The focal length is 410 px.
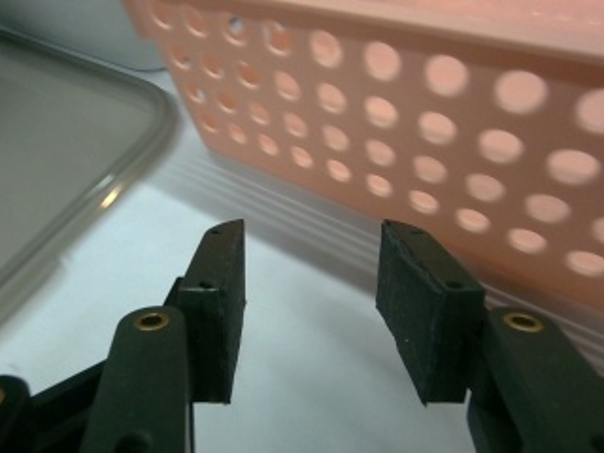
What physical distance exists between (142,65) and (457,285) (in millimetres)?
216

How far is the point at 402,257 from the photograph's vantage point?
8.7 cm

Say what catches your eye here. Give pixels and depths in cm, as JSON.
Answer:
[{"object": "pink basket", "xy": [482, 121], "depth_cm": 9.5}]

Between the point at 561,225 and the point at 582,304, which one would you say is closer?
the point at 561,225

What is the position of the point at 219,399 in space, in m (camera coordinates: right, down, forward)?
(-0.016, 0.034, 0.079)

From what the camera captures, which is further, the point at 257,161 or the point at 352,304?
the point at 257,161

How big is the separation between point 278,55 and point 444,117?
47 mm

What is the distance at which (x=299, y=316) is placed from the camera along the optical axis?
0.449ft

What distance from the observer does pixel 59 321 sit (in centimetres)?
14.5

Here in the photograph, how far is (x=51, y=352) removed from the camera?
13.8cm

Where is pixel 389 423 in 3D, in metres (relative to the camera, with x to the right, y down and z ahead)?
(0.024, 0.055, 0.116)

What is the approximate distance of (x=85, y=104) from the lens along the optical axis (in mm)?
217

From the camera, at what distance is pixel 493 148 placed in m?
0.099

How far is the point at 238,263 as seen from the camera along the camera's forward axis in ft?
0.304

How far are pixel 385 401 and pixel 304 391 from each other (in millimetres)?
24

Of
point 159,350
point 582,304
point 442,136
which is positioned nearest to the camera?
point 159,350

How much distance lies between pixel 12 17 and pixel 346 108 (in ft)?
0.898

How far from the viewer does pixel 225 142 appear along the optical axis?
0.170 metres
